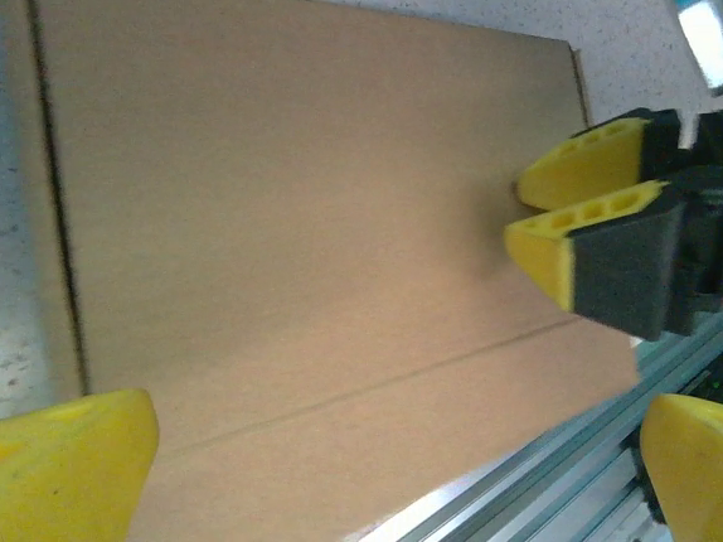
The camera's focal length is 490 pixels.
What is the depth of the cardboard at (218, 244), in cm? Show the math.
Physical span ≈ 20.8 cm
Edge pixels: (45, 269), (516, 203)
Span in the image = √((516 - 45)² + (269 - 203)²) = 476 px
Distance = focal length · physical span / span in the image = 490 · 20.8 / 476 = 21.4 cm
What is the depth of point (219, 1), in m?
0.200
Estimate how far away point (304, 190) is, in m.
0.204
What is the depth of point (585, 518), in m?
0.325
